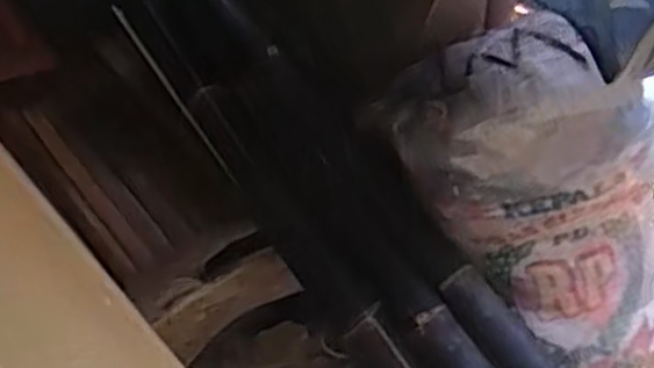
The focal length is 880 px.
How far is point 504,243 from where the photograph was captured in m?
1.299

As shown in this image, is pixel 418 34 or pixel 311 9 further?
pixel 311 9

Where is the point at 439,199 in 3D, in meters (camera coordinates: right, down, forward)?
(0.160, 0.021, 1.243)

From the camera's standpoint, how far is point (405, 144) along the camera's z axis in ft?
4.026

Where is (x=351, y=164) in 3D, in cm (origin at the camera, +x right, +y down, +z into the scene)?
(4.1, -3.3, 145.9)

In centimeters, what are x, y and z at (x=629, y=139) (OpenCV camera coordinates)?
(41.3, -6.0, 119.1)

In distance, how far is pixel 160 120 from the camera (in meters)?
1.530

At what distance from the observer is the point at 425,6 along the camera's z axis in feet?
4.168

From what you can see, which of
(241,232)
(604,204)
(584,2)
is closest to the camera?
(584,2)

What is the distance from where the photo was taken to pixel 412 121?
1.200 meters

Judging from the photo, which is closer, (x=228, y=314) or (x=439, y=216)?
(x=439, y=216)

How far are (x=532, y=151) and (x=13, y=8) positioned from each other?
3.180 ft

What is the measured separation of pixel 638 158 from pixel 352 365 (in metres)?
0.645

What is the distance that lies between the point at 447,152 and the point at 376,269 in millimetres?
443

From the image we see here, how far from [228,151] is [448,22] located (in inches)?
17.60

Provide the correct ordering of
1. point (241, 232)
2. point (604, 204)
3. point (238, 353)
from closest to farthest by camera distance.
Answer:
point (604, 204), point (241, 232), point (238, 353)

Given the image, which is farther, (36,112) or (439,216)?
(36,112)

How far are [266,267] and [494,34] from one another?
1.739 feet

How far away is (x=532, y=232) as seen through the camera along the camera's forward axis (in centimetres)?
126.8

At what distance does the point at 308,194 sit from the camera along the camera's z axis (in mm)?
1504

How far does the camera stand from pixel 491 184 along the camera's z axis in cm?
117.7

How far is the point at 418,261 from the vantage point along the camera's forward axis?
60.84 inches

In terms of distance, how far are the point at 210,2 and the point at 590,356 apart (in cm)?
92.3
